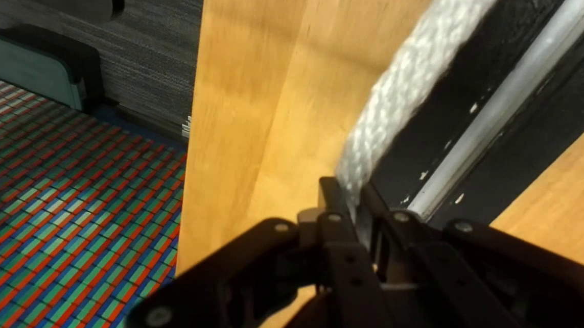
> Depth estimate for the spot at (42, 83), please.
The camera depth at the spot at (42, 83) is 1.24 m.
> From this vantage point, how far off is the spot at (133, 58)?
The spot at (133, 58) lies at roughly 1.29 m from the camera.
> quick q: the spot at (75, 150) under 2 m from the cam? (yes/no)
Yes
